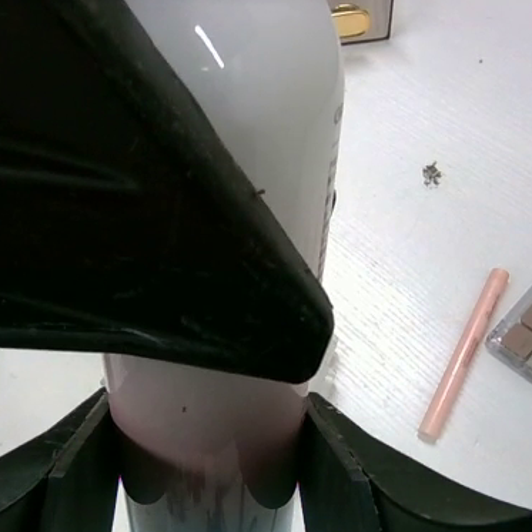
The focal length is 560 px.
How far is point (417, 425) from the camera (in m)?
0.377
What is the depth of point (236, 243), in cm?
7.0
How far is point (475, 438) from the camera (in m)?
0.366
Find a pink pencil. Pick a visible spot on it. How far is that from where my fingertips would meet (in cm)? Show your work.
Where the fingertips would meet: pixel (207, 401), depth ≈ 14.9 cm
Pink pencil: pixel (448, 388), depth ≈ 37.2 cm
Forward = object depth - fingertip depth = 37.2 - 14.9 = 22.3 cm
Right of the fingertips ≈ 16.0 cm
Down from the fingertips ≈ 2.3 cm
Distance = √(forward² + right² + down²) = √(22.3² + 16.0² + 2.3²) = 27.5 cm
